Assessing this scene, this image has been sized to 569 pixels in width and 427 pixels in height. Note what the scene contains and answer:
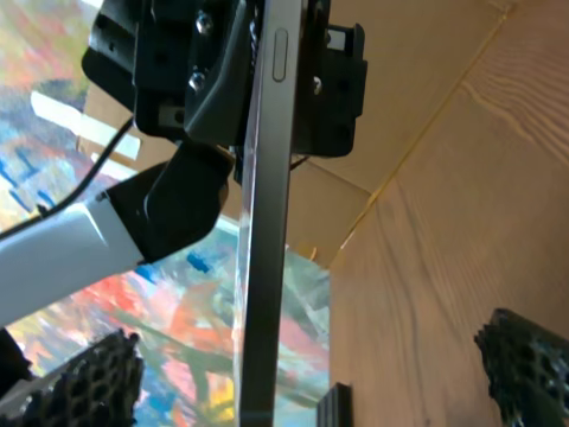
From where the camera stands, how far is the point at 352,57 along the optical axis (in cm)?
18.0

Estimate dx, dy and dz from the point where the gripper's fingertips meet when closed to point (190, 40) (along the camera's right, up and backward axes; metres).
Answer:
(-0.042, 0.108, -0.069)

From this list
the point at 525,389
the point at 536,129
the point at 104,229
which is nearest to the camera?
the point at 525,389

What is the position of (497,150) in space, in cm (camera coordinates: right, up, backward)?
(25.9, 7.7, -45.8)

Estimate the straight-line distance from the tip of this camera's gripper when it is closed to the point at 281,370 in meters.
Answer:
1.08

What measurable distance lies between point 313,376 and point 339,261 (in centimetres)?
45.5

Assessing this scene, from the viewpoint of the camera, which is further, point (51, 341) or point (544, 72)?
point (51, 341)

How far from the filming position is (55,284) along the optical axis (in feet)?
0.85

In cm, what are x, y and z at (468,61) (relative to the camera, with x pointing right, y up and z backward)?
(31.0, 25.6, -63.2)

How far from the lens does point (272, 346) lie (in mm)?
83

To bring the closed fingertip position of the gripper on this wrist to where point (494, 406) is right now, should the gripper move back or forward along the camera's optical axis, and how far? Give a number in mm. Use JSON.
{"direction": "back", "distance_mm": 22}

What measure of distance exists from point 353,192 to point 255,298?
0.72 m

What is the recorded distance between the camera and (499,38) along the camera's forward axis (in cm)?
58.5

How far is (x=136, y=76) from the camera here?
0.17 meters

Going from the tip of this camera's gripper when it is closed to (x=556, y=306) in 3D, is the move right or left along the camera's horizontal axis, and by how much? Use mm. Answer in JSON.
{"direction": "right", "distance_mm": 210}

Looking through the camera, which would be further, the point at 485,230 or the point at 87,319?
the point at 87,319

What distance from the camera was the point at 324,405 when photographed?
54.2 cm

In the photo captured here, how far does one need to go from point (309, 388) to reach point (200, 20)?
1.14 metres

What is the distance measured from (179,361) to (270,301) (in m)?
1.18

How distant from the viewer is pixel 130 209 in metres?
0.24

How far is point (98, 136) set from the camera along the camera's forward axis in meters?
0.80

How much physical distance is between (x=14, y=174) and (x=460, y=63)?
3.192 feet

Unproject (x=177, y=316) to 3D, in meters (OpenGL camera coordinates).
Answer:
(-0.289, -0.277, -1.048)

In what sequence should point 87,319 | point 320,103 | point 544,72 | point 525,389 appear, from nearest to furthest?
1. point 525,389
2. point 320,103
3. point 544,72
4. point 87,319

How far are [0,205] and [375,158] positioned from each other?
896 mm

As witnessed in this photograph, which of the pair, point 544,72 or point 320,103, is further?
point 544,72

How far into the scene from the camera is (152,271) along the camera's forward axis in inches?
38.56
